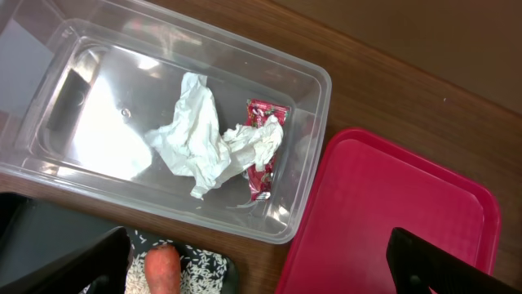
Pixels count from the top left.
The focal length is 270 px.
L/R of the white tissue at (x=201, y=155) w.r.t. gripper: left
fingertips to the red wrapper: 26.4 centimetres
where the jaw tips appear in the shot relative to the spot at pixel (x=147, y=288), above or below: above
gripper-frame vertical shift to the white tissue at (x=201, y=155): 7.0 centimetres down
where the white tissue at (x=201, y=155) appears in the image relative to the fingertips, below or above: above
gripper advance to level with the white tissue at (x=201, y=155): 20.0 centimetres
